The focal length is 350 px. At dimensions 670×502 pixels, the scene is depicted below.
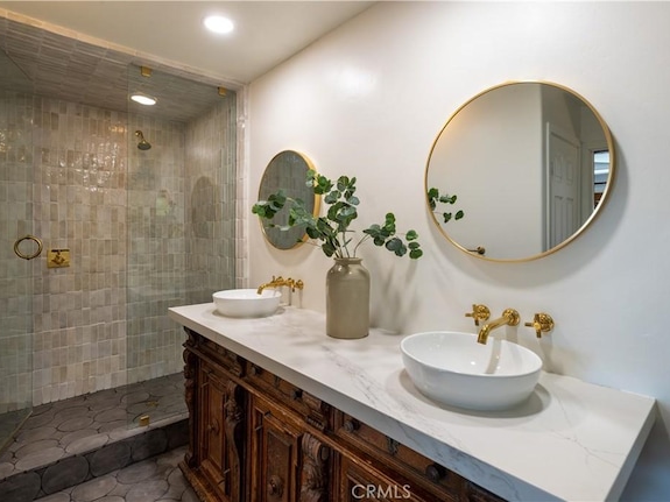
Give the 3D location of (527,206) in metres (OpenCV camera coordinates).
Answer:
(0.59, -0.14, 1.11)

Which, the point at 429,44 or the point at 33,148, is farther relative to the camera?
the point at 33,148

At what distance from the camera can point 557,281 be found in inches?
41.1

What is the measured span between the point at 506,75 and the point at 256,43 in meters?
1.30

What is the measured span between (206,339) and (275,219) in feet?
2.61

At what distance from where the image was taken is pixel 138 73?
6.80 feet

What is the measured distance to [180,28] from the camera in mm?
1701

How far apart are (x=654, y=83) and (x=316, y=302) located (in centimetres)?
147

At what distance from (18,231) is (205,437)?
186cm

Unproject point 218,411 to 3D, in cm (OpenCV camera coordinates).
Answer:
(-52, 71, 154)

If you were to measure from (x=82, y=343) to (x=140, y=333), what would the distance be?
1.60 feet

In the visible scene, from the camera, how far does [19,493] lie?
1.63m

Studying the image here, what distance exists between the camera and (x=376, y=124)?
152cm

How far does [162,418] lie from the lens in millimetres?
2141

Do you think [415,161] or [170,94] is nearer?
[415,161]

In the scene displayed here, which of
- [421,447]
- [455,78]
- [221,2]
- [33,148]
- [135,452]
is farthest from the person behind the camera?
[33,148]

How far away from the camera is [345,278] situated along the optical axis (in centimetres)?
136

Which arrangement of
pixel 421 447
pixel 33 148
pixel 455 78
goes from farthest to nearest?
pixel 33 148 → pixel 455 78 → pixel 421 447

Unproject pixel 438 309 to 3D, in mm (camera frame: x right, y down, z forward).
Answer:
(380, 214, 1312)

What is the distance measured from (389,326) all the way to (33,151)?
263 centimetres

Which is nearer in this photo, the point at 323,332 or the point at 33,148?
the point at 323,332

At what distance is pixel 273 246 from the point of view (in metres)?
2.13

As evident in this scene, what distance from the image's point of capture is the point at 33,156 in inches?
91.5
